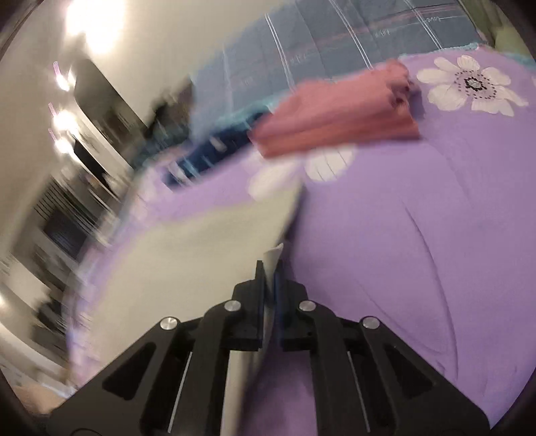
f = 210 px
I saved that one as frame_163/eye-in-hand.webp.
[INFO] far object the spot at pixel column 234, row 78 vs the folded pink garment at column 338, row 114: spot at pixel column 234, row 78
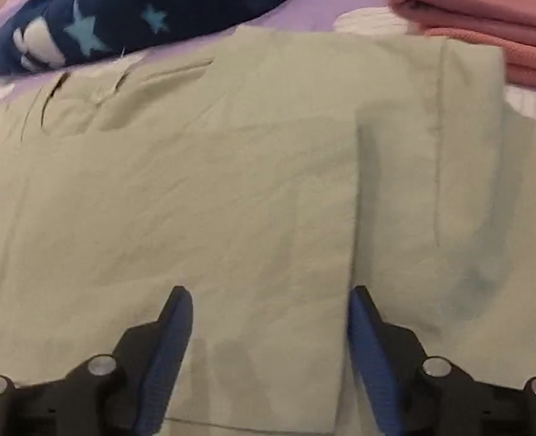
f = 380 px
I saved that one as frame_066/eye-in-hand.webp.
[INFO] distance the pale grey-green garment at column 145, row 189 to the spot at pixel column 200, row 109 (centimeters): 5.0
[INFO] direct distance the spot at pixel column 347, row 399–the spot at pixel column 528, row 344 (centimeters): 6.1
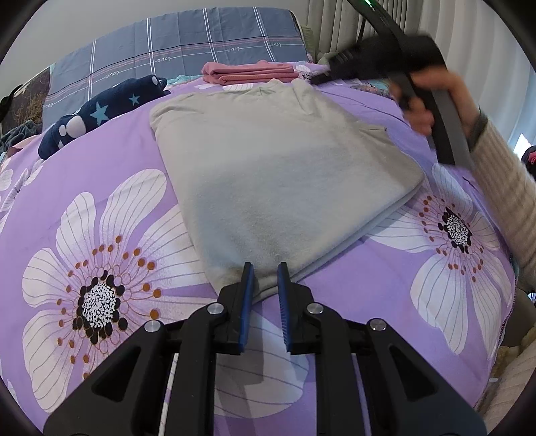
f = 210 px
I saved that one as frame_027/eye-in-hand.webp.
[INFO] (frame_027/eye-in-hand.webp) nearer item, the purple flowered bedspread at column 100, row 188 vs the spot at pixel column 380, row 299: spot at pixel column 380, row 299
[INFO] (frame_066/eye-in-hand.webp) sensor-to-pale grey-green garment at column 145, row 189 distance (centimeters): 16.8
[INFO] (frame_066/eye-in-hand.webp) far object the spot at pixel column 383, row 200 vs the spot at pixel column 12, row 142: spot at pixel column 12, row 142
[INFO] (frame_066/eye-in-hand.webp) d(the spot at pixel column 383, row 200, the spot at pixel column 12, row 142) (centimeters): 25.7
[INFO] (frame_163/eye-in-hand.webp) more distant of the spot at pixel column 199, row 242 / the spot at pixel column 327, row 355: spot at pixel column 199, row 242
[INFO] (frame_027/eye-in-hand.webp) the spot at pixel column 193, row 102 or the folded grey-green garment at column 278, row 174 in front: folded grey-green garment at column 278, row 174
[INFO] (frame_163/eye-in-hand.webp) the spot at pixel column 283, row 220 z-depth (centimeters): 17.3
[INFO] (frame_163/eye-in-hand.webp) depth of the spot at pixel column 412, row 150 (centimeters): 14.4
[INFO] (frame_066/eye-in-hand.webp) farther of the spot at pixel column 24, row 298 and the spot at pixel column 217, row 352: spot at pixel column 24, row 298
